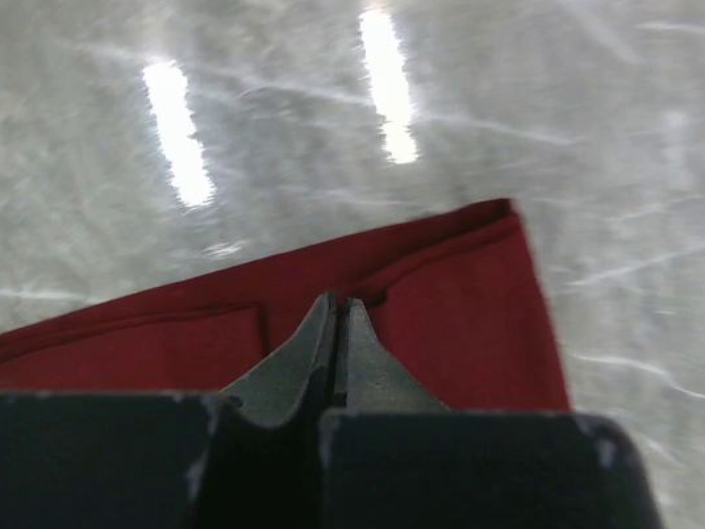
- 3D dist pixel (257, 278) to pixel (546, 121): 13.1 centimetres.
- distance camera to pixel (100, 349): 20.8 centimetres.
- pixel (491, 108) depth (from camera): 19.8 centimetres.
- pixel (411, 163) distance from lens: 20.2 centimetres.
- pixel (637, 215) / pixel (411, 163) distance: 9.9 centimetres.
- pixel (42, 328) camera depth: 20.9 centimetres.
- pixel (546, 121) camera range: 20.0 centimetres.
